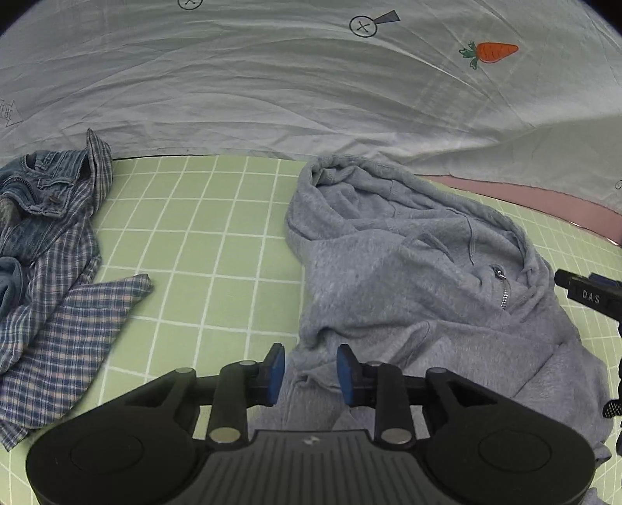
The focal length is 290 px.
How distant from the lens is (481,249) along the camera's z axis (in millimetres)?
249

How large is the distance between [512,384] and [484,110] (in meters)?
0.293

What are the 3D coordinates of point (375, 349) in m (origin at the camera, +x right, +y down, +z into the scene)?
(0.041, 0.041, 0.181)

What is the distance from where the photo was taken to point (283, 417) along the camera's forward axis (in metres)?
0.177

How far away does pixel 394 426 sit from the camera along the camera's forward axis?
0.065m

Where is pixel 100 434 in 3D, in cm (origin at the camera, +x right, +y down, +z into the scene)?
(-5.1, 3.6, 5.0)

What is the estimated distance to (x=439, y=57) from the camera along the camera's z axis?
0.211 metres

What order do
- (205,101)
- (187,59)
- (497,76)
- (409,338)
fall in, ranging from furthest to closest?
(205,101), (187,59), (497,76), (409,338)

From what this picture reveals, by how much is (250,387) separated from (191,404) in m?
0.020

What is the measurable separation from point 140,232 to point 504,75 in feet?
1.388

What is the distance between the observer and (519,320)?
0.667 ft

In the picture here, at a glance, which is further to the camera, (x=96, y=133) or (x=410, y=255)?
(x=96, y=133)

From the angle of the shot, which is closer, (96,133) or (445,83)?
(445,83)

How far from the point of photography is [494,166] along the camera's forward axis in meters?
0.315

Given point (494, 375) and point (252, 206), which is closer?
point (494, 375)

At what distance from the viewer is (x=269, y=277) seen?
23.8 centimetres

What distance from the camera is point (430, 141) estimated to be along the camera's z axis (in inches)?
11.77

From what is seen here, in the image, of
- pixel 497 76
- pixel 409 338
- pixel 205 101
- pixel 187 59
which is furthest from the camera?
pixel 205 101

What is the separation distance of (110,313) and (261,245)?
0.468ft

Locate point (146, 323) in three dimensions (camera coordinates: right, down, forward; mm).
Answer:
(-130, 30, 205)

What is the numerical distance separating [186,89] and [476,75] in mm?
332

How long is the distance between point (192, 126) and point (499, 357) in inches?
15.77

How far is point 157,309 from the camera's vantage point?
8.36 inches
